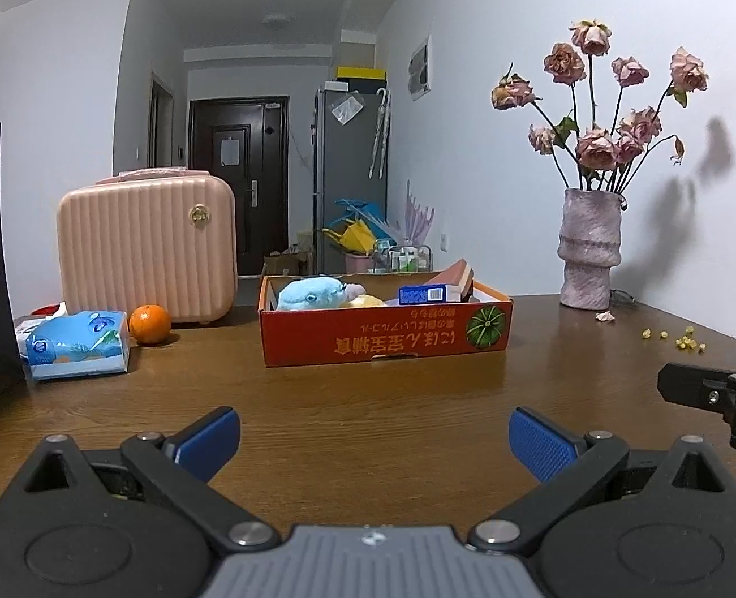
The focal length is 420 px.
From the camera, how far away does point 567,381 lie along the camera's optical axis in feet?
1.489

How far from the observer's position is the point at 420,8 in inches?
87.45

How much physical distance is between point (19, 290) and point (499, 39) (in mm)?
3364

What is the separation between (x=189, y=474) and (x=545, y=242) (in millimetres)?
1357

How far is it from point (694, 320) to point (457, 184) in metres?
1.393

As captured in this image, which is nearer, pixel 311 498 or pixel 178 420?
pixel 311 498

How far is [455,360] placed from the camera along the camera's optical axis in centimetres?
52.3

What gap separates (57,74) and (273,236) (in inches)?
123.93

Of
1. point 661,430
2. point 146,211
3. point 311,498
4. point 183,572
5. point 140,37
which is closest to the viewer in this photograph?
point 183,572

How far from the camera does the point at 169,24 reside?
3091 mm

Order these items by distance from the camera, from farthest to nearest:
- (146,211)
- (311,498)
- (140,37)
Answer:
(140,37) → (146,211) → (311,498)

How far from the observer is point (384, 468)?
0.308m

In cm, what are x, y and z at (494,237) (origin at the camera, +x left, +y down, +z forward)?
(-49.7, -24.2, 160.4)

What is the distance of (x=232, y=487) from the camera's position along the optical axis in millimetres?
276

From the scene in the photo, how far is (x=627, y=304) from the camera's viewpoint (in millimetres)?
811

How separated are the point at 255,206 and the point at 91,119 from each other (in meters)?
2.594

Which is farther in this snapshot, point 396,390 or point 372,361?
point 372,361

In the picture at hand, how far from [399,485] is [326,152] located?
3.078 m

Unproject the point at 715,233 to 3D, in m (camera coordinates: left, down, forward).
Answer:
(-0.689, -0.134, 0.623)

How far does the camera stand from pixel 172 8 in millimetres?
2770

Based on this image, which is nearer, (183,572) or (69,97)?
(183,572)

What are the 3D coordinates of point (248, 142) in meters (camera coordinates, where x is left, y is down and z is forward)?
(1.396, -1.822, 4.552)

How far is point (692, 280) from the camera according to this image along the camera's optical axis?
2.273ft
